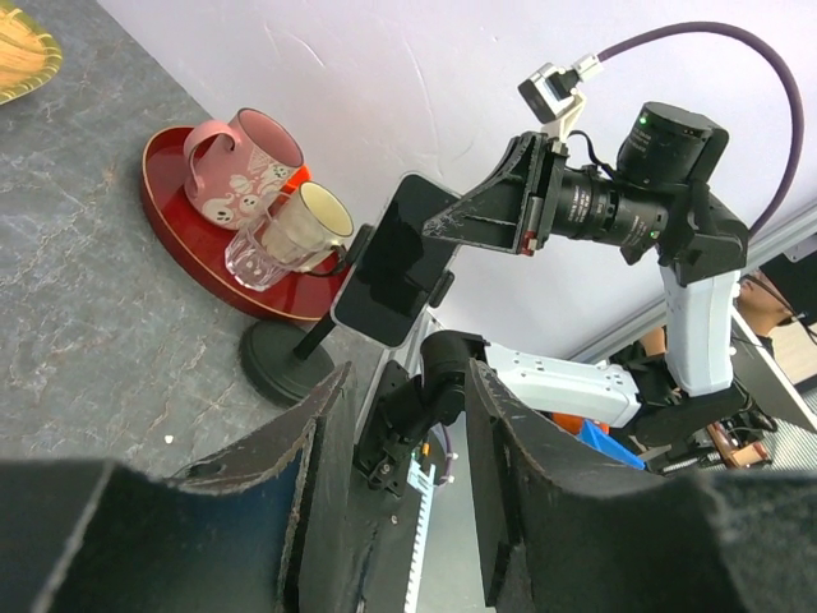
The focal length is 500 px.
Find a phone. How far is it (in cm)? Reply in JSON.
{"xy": [387, 290], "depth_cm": 43.4}
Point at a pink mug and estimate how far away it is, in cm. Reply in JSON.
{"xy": [253, 156], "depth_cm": 52.4}
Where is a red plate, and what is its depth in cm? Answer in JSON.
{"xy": [197, 243], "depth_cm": 54.6}
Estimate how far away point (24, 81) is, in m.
0.455
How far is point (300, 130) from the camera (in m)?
0.770
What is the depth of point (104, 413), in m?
0.365
